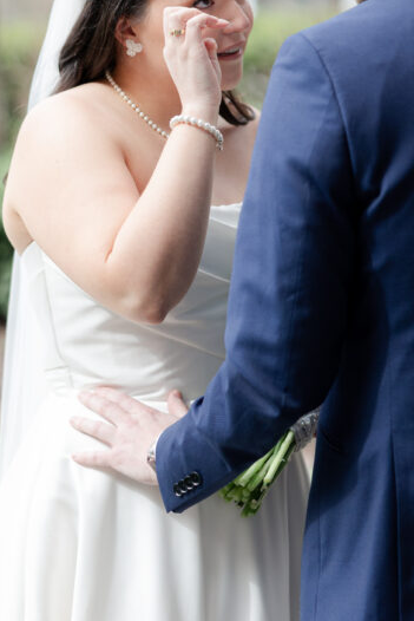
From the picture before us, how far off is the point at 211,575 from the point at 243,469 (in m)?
0.55

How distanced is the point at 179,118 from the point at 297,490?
837 mm

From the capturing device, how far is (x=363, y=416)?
6.65 ft

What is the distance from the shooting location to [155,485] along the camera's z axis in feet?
8.42

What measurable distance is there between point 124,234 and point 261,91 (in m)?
9.08

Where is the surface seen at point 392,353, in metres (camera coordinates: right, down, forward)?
(0.26, 0.06, 1.96)

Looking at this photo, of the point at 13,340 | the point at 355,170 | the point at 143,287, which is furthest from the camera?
the point at 13,340

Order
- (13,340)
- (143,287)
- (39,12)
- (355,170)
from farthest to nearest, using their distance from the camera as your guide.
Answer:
1. (39,12)
2. (13,340)
3. (143,287)
4. (355,170)

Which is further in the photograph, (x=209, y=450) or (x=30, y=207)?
(x=30, y=207)

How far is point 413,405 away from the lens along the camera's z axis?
6.42 ft

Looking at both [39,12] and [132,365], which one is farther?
[39,12]

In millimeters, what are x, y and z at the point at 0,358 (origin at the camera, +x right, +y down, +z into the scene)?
(-1393, 319, 9386)

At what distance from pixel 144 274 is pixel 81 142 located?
33 cm

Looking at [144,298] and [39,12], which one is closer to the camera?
[144,298]

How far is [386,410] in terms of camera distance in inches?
77.9

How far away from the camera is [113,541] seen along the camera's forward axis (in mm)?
2635

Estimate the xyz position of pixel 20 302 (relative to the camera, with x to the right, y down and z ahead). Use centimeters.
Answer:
(-42, -2, 310)

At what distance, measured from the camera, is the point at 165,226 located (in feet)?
7.65

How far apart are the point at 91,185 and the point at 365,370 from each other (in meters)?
0.70

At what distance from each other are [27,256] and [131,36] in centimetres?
50

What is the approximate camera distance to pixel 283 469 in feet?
8.73

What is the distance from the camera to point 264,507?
272 centimetres

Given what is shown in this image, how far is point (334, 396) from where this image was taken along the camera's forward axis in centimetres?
209
